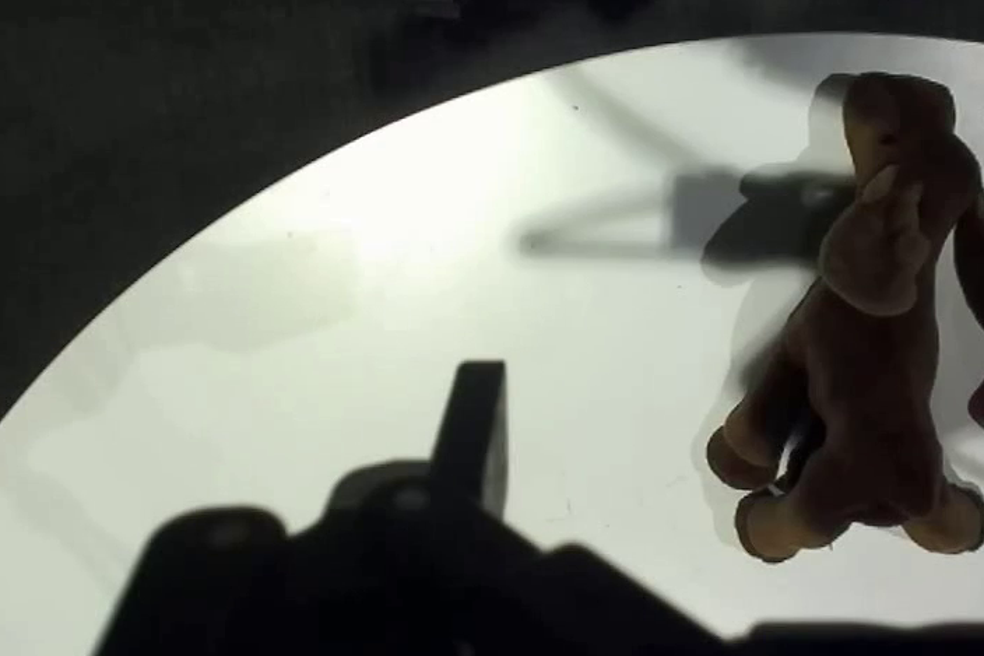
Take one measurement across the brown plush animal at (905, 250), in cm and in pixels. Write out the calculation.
Real size ≈ 19.2 cm
Edge pixels: (836, 535), (945, 88)
Apparent size = √((945 − 836)² + (535 − 88)²) = 460 px
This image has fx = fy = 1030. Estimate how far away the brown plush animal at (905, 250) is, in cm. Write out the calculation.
Distance from the camera = focal length × real size ÷ apparent size = 1030 × 19.2 ÷ 460 = 43.0 cm
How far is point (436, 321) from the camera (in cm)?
47.5
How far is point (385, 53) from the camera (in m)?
1.15
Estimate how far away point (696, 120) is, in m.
0.46
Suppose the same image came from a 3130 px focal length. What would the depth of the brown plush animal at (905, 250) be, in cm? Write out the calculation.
Distance from the camera = focal length × real size ÷ apparent size = 3130 × 19.2 ÷ 460 = 130.6 cm
